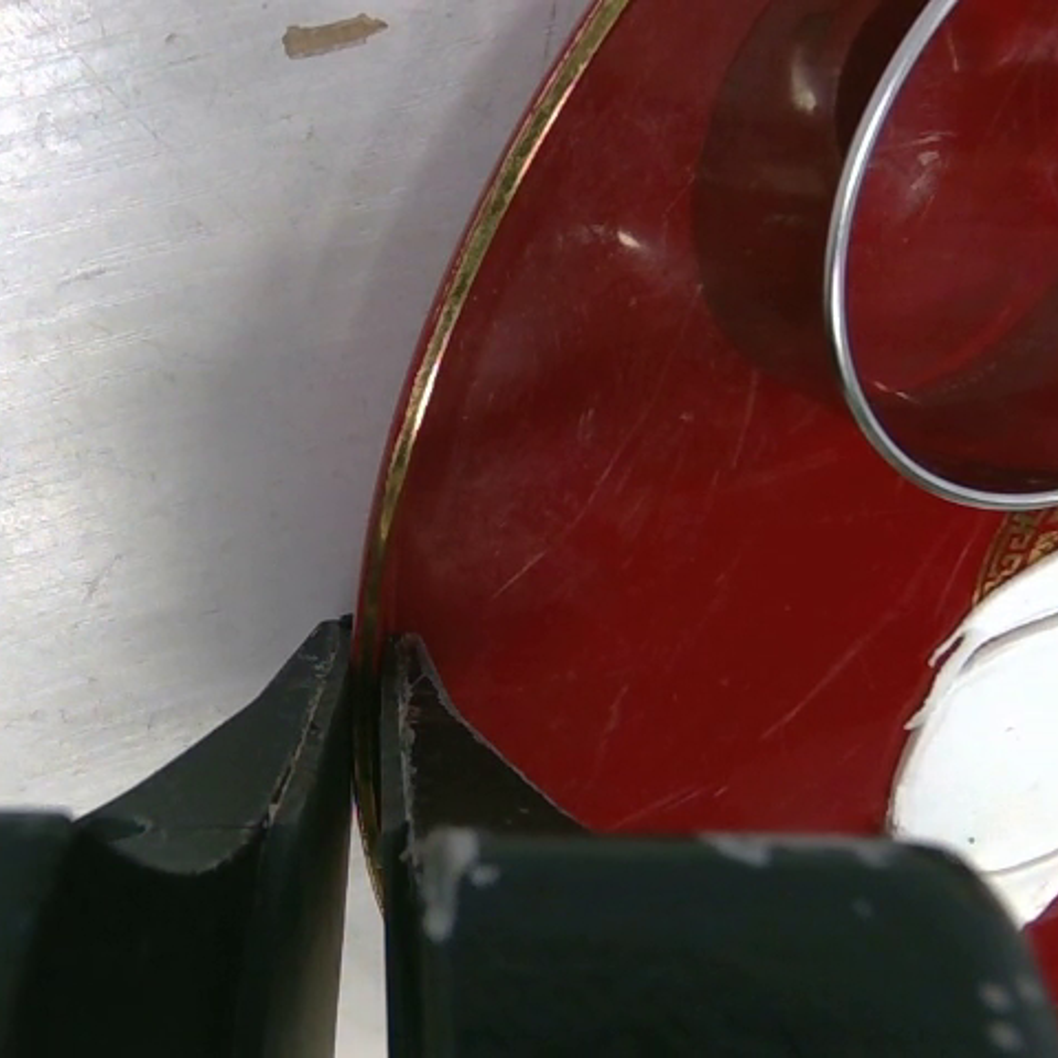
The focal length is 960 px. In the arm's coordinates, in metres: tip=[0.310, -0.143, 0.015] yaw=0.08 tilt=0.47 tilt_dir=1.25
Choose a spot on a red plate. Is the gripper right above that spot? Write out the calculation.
Red plate: at (677, 578)
Going straight down, the gripper lands at: (366, 637)
Error right in the image ≈ 0.050 m
Error up in the image ≈ 0.009 m
Image right, in the arm's axes = (cos(yaw), sin(yaw)) = (cos(0.08), sin(0.08)) = (0.997, 0.080)
Image up, in the arm's axes = (-sin(yaw), cos(yaw)) = (-0.080, 0.997)
Move = error right · image right + error up · image up = 0.050 · (0.997, 0.080) + 0.009 · (-0.080, 0.997) = (0.049, 0.013) m
Goal = tip + move = (0.310, -0.143) + (0.049, 0.013) = (0.359, -0.130) m
Length of the move = √(0.049² + 0.013²) = 0.051 m
Lined up (within 0.02 m)? 0.051 ≥ 0.02, so no
